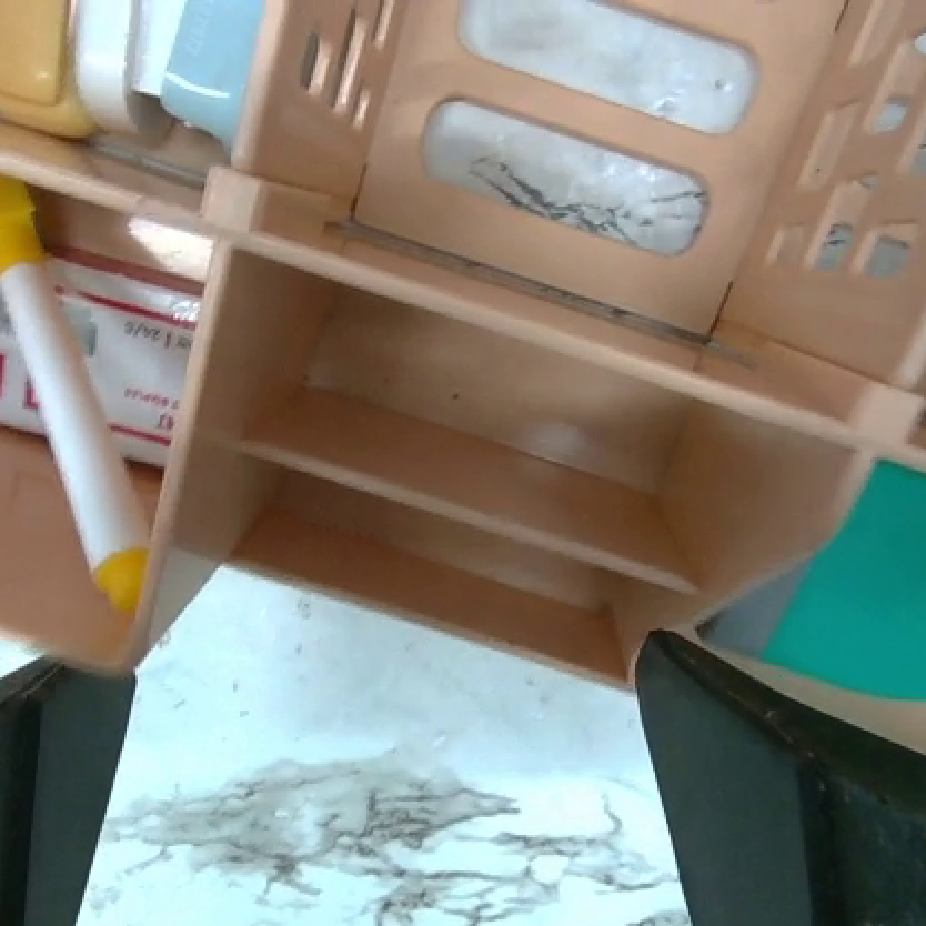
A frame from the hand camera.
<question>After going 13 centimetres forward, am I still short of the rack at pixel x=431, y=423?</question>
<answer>no</answer>
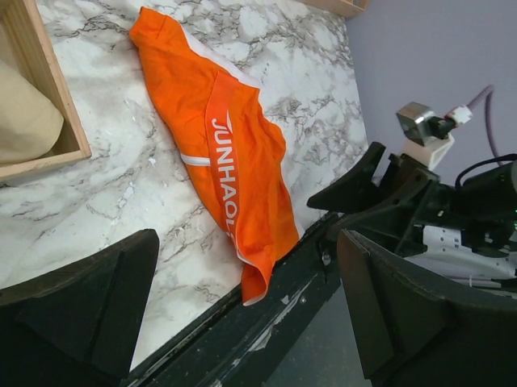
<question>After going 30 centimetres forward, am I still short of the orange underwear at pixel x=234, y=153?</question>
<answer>no</answer>
